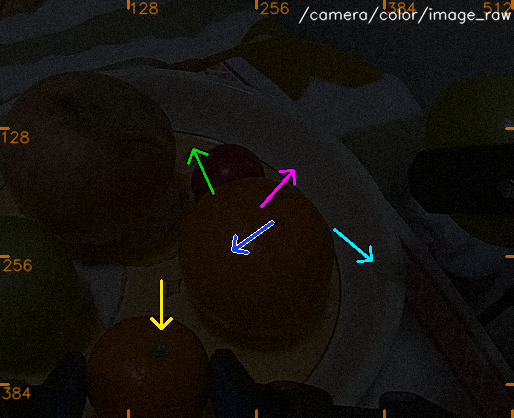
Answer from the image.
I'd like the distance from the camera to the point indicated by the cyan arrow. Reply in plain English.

I'd estimate 8.7 inches.

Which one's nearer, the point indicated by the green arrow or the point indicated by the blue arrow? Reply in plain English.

The point indicated by the blue arrow sits closer.

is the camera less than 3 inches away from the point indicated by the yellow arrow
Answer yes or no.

No

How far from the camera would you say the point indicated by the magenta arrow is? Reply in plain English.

10.4 inches from the camera.

